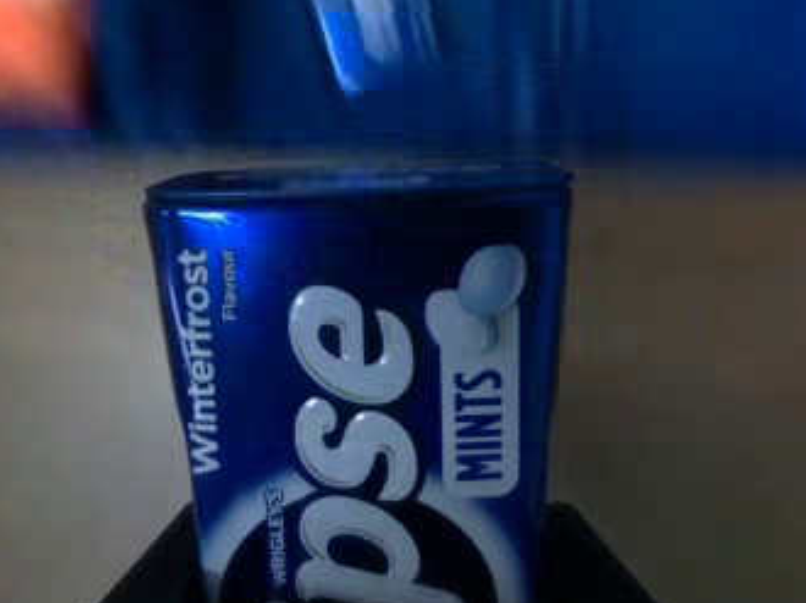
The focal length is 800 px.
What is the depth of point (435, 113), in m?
0.245
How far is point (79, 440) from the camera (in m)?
0.254
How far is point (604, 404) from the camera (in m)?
0.248
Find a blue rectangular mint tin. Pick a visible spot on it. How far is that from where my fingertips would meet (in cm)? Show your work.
Where the fingertips would meet: at (401, 509), depth ≈ 9.9 cm
Blue rectangular mint tin: at (362, 284), depth ≈ 6.7 cm
Forward = object depth - fingertip depth = 6.7 - 9.9 = -3.2 cm
Right of the fingertips ≈ -0.3 cm
Down from the fingertips ≈ -2.9 cm
Distance = √(forward² + right² + down²) = √((-3.2)² + (-0.3)² + (-2.9)²) = 4.3 cm
